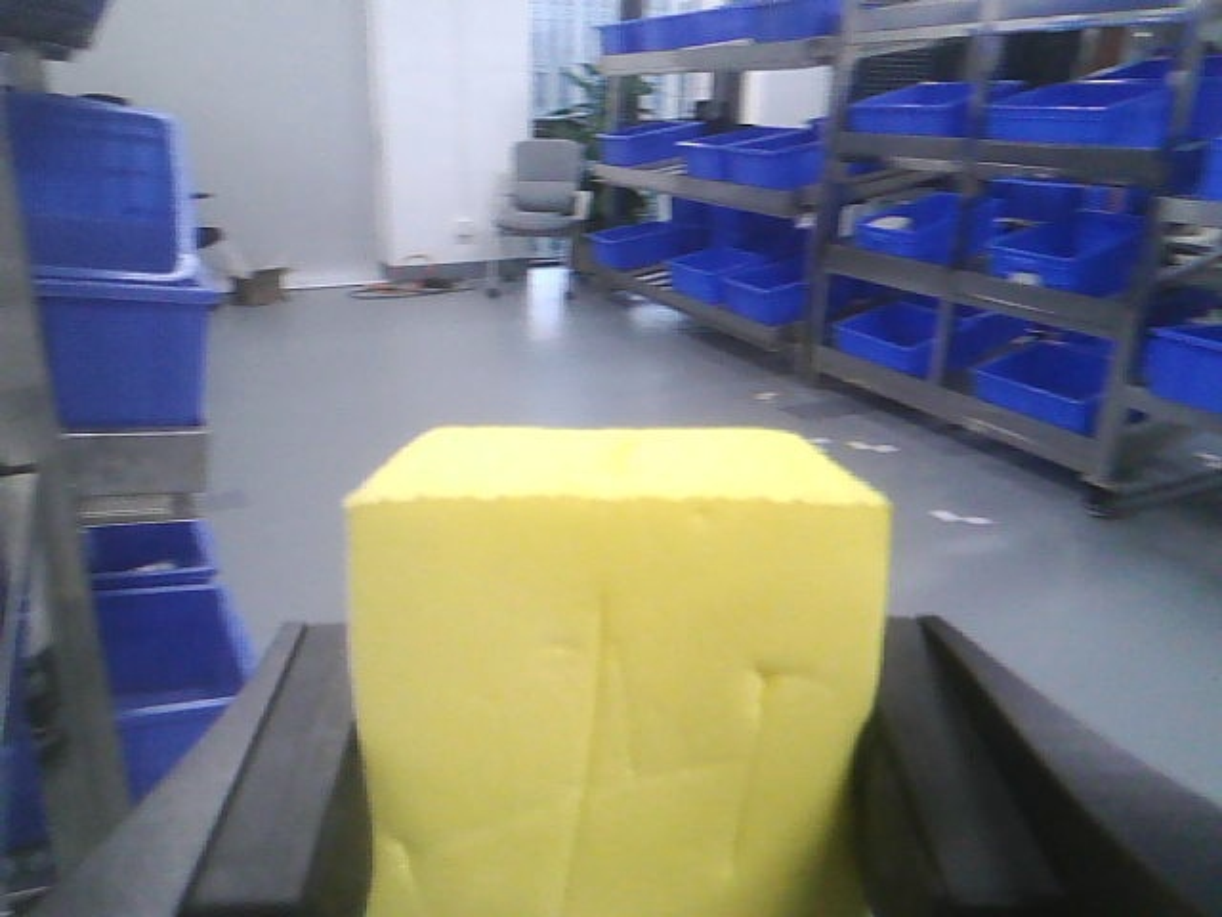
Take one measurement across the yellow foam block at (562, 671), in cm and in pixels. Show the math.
Real size ≈ 4.9 cm
Edges: (352, 671), (879, 671)
Size in pixels = 879 - 352 = 527 px
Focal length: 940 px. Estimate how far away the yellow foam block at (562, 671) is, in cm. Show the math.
Depth = focal length * real size / size in pixels = 940 * 4.9 / 527 = 8.7 cm
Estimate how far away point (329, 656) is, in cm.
10.0
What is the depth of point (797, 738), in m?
0.089
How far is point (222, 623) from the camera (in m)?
1.381
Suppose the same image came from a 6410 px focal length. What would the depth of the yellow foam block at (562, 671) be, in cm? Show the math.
Depth = focal length * real size / size in pixels = 6410 * 4.9 / 527 = 59.6 cm
